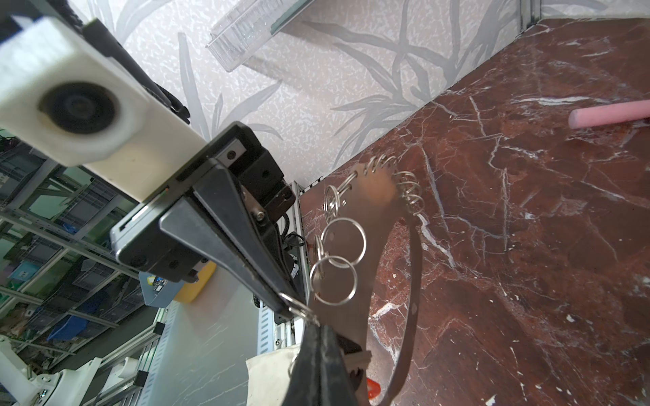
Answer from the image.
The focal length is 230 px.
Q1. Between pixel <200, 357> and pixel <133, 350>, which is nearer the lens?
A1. pixel <200, 357>

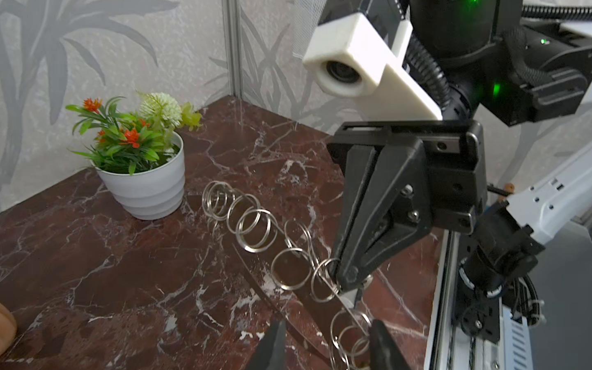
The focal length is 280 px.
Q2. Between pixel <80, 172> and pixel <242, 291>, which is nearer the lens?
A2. pixel <242, 291>

